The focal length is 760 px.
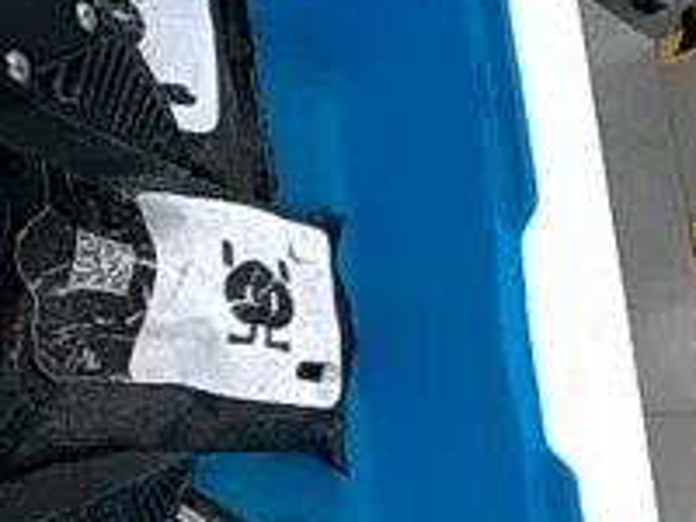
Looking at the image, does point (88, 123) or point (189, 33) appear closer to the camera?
point (88, 123)

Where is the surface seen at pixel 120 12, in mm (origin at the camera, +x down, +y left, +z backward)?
(-65, 58, -210)

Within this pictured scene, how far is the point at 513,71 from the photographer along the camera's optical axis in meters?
0.26

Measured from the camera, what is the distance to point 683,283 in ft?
6.83

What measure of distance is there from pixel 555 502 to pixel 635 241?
188.2 cm

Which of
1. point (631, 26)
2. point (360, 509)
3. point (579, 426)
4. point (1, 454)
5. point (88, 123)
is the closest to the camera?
point (88, 123)

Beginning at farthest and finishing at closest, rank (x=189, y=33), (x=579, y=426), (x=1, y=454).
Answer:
1. (x=579, y=426)
2. (x=189, y=33)
3. (x=1, y=454)

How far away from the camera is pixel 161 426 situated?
0.19m

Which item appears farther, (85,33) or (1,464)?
(1,464)

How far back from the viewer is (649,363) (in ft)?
6.09

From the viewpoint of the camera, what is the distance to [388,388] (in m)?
0.26

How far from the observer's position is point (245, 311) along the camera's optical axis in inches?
7.93

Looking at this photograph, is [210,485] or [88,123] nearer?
[88,123]

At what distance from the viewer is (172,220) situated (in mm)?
189

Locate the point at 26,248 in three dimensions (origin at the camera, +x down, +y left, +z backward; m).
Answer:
(-0.002, 0.064, -0.161)

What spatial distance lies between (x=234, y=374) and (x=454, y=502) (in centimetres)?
8.7

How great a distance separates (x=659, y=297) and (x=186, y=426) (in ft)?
6.52

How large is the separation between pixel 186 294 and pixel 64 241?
0.03m

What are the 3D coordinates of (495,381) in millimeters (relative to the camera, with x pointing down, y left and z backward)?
(38, -47, -235)

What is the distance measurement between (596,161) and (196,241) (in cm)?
30.9

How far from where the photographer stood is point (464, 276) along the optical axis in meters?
0.25

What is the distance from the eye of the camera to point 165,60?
0.21 meters
